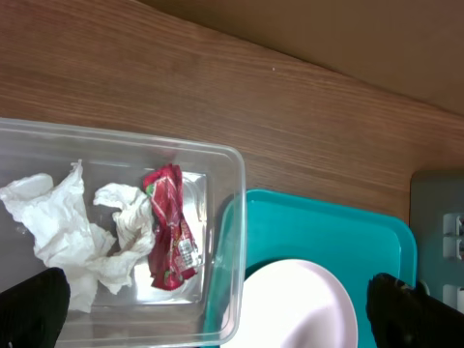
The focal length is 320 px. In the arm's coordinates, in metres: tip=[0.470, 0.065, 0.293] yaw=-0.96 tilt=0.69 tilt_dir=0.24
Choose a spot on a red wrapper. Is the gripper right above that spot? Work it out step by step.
Red wrapper: at (172, 257)
Where the gripper would land: (151, 245)
Offset right in the image ≈ 0.022 m
Offset up in the image ≈ -0.013 m
Image right, in the arm's axes = (cos(yaw), sin(yaw)) = (cos(-0.96), sin(-0.96)) = (0.574, -0.819)
Image up, in the arm's axes = (-sin(yaw), cos(yaw)) = (0.819, 0.574)
Move = offset right × image right + offset up × image up = 0.022 × (0.574, -0.819) + (-0.013) × (0.819, 0.574) = (0.002, -0.025) m
Target = tip + move = (0.470, 0.065) + (0.002, -0.025) = (0.472, 0.040) m
Length of the move = √(0.002² + (-0.025)²) = 0.025 m
Lined up (within 0.02 m)? 0.025 ≥ 0.02, so no
